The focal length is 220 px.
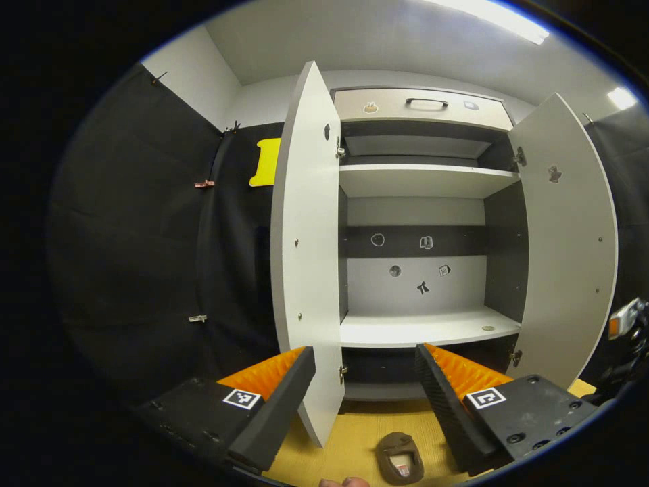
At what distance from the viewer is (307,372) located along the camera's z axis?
0.128m

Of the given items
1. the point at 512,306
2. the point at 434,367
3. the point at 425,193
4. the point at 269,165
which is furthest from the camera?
the point at 269,165

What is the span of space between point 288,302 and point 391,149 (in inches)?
26.38

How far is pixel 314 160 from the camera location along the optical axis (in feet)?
1.020

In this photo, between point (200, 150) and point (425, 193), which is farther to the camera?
point (200, 150)

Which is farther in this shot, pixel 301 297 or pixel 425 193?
pixel 425 193

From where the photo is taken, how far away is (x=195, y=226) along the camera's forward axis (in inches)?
35.26

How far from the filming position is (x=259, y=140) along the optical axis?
104.1 cm

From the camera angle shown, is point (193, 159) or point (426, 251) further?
point (193, 159)

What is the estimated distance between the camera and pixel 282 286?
0.698ft

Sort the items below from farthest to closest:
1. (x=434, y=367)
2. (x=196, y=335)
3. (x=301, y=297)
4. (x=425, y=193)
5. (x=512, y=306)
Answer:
1. (x=196, y=335)
2. (x=425, y=193)
3. (x=512, y=306)
4. (x=301, y=297)
5. (x=434, y=367)

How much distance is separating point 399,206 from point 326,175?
0.416m

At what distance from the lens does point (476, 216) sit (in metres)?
0.634

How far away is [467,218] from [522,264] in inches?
12.61

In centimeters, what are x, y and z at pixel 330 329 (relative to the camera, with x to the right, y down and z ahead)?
(0.5, 18.0, 37.4)

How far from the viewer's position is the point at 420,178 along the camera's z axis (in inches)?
19.46

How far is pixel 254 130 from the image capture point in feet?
3.438

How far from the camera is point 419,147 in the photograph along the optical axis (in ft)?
1.994

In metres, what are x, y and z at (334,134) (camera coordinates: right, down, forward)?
(0.011, -0.280, 0.433)

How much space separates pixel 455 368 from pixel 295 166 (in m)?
0.265

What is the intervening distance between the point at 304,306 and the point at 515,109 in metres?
1.606

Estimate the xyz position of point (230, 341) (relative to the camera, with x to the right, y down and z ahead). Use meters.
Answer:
(-0.494, 0.538, 0.900)

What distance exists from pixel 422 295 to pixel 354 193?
462 mm
